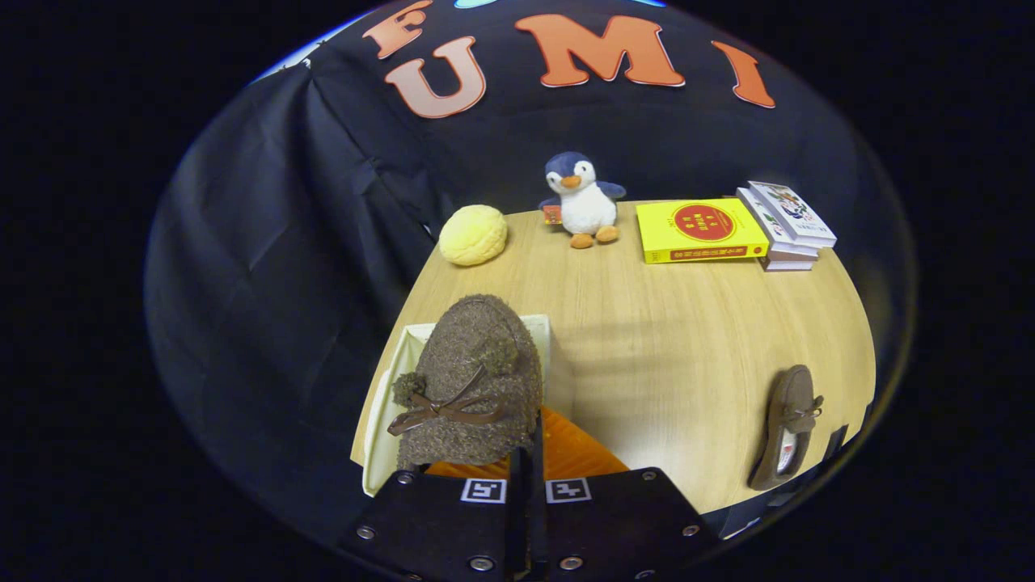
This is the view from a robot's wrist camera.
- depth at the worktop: 374 millimetres
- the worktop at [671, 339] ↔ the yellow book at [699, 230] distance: 260 millimetres
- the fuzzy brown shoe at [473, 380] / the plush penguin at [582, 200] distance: 491 millimetres
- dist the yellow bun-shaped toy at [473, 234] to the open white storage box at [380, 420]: 444 millimetres
